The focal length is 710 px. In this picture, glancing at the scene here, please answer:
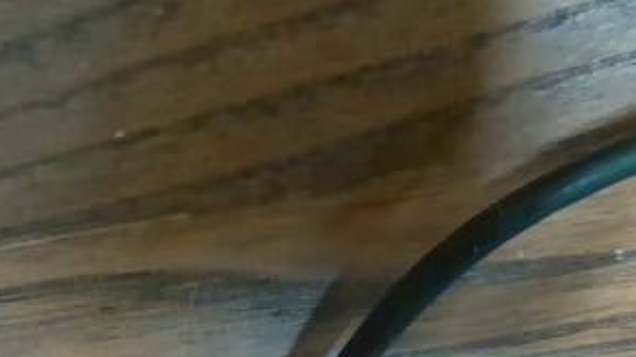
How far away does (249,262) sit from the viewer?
3.27 inches

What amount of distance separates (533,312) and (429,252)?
0.015m

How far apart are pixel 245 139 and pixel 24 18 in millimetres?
25

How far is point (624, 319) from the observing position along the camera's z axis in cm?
8.3

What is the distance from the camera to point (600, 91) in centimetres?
7.4

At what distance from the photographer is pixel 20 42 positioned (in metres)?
0.077

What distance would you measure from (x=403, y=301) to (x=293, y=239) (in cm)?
1.5

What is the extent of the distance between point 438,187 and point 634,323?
0.031m

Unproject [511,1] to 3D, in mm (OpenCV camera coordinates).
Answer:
(20, -18, 72)

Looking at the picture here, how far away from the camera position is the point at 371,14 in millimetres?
74

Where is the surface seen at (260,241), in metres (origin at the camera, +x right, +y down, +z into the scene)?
(-0.006, 0.007, 0.082)

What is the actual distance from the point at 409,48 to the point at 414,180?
1.4 cm

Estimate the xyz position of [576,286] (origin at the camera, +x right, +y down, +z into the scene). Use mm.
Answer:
(31, 13, 82)

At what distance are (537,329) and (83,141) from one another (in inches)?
2.25

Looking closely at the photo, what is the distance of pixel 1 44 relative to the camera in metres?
0.077

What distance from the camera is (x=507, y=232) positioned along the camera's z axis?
0.079m

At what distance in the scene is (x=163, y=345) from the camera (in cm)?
8.7

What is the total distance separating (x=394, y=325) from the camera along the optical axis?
8.4 centimetres
